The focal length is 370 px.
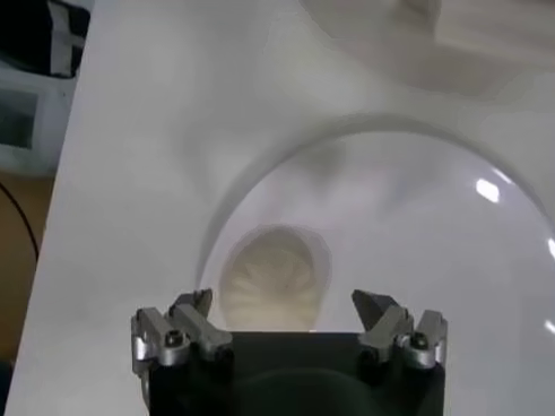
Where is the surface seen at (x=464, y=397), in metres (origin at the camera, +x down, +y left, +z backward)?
(0.164, -0.161, -0.322)

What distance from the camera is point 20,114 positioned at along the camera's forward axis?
79.6cm

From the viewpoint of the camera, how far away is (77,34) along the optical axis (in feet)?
2.601

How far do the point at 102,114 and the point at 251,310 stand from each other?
211mm

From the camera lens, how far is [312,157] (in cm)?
30.8

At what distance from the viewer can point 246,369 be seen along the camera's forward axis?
5.66 inches

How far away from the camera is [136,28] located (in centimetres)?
32.6

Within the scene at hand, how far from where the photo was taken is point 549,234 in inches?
12.79

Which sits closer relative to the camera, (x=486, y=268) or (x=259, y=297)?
(x=259, y=297)

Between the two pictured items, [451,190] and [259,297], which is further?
[451,190]

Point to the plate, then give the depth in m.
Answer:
[443,260], 0.328 m

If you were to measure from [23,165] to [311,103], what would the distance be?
76.8 cm

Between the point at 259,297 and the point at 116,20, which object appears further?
the point at 116,20

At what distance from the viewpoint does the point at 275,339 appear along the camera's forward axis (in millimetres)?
163

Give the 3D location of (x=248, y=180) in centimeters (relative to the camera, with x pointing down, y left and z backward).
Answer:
(-2.4, 2.6, -32.4)

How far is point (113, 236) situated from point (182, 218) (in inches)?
2.38

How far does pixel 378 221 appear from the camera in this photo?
32.3 cm

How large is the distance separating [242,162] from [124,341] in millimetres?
182
